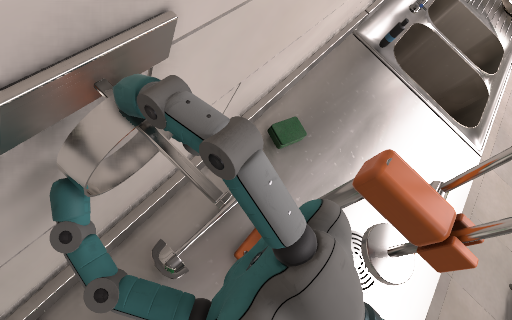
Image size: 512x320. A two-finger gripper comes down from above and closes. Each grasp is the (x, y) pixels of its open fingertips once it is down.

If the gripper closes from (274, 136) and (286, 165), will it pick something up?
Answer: No

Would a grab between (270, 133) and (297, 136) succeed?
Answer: No

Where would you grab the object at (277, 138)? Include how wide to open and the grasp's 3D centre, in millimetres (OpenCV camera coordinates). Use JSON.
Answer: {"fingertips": [[282, 119], [300, 145]], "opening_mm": 90, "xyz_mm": [101, -78, 928]}

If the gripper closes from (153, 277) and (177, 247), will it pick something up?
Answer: Yes

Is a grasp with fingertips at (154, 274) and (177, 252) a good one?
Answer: Yes

